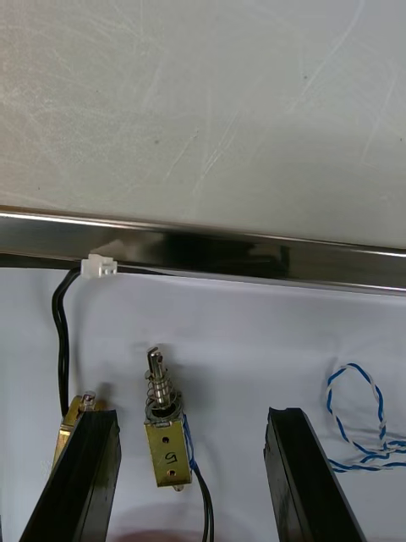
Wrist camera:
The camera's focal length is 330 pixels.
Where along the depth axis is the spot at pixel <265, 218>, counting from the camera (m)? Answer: 0.112 m
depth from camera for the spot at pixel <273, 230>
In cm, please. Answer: 11.4 cm
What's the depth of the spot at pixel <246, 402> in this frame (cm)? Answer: 13.2 cm
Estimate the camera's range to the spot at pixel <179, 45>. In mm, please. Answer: 97 mm
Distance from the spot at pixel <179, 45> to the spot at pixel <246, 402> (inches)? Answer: 5.0 in
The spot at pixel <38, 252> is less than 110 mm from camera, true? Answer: Yes
